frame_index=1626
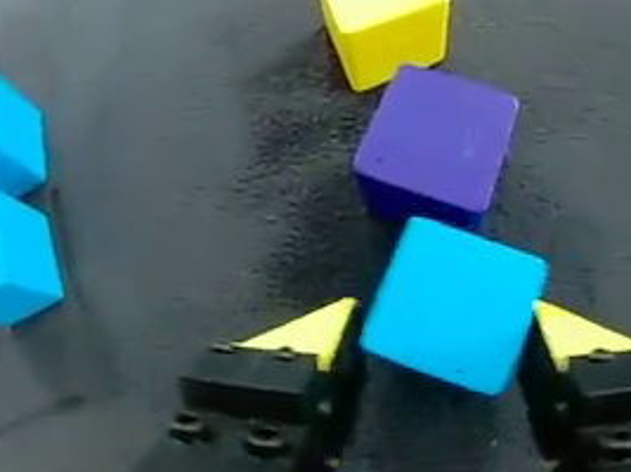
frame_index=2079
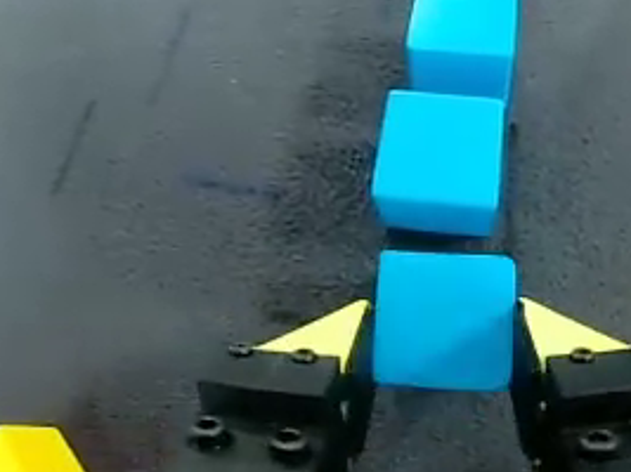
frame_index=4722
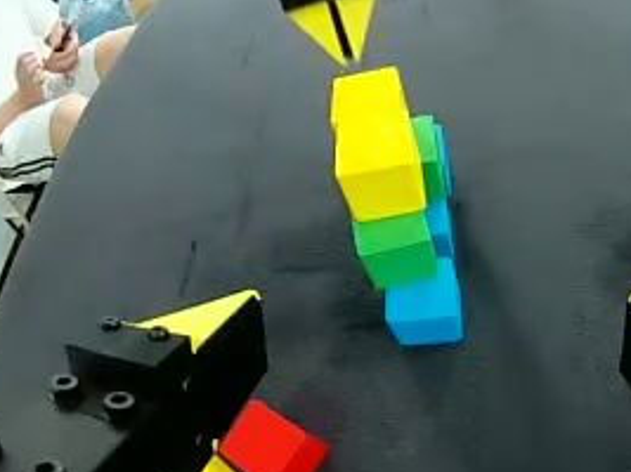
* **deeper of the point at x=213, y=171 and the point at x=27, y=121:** the point at x=27, y=121
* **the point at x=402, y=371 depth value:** 0.23 metres
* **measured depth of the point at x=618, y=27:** 0.31 metres
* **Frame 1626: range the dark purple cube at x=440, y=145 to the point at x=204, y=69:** 0.09 metres
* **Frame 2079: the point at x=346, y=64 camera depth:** 0.17 metres
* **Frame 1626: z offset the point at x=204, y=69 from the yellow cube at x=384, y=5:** 0.04 metres
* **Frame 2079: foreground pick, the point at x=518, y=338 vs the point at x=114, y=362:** the point at x=518, y=338
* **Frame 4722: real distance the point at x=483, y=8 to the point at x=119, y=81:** 0.37 metres
